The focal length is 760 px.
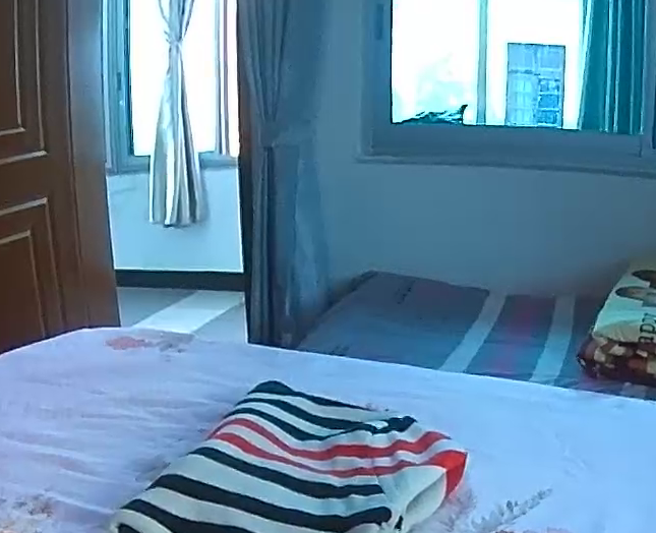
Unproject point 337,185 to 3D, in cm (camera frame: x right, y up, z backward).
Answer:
(2.4, 24.9, -232.2)

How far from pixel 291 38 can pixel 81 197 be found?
1050 millimetres

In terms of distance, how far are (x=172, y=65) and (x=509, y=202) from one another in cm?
234.5

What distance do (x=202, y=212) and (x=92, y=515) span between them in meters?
3.404

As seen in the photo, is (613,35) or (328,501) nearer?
(328,501)

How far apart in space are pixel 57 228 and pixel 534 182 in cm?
163.3

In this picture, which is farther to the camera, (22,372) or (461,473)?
(22,372)

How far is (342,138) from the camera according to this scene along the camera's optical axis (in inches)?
90.38

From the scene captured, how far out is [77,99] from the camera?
8.804 ft

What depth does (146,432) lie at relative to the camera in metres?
0.795

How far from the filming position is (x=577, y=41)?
219.6 cm

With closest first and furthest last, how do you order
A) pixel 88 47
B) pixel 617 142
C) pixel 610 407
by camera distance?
pixel 610 407 → pixel 617 142 → pixel 88 47

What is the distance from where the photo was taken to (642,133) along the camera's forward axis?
2062mm

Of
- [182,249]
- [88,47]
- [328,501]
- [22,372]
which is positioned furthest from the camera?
[182,249]

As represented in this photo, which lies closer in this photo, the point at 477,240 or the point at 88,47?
the point at 477,240

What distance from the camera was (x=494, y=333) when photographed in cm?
182.0

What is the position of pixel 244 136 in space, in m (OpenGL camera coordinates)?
(-0.255, 0.397, -2.274)

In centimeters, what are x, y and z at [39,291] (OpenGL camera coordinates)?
(-102.6, -4.8, -257.2)

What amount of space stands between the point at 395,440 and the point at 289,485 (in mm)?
111

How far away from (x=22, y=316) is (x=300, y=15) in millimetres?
1368

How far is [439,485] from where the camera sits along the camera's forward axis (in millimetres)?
614

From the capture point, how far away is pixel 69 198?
2.659m

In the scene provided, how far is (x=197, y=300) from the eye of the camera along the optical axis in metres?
3.604
